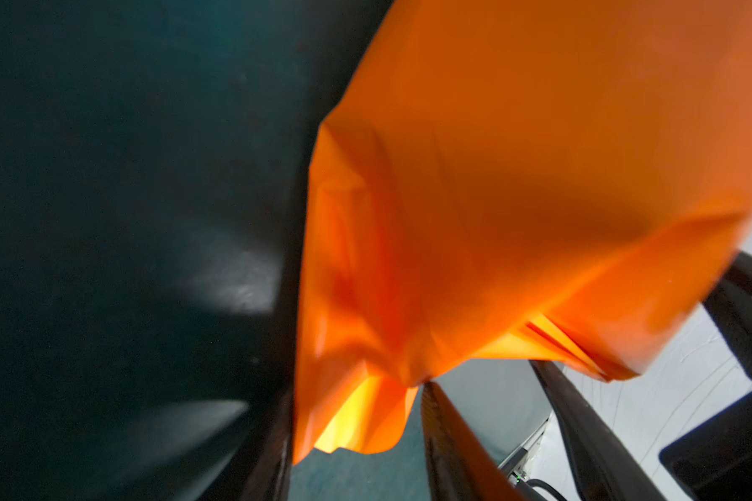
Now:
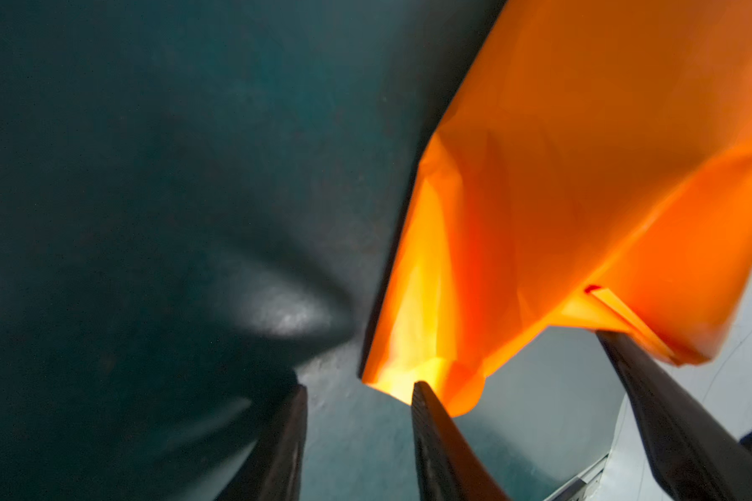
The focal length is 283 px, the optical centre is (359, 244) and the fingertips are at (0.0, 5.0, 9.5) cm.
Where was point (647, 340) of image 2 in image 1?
[580, 362]
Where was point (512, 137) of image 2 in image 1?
[400, 143]
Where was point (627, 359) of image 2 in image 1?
[553, 387]
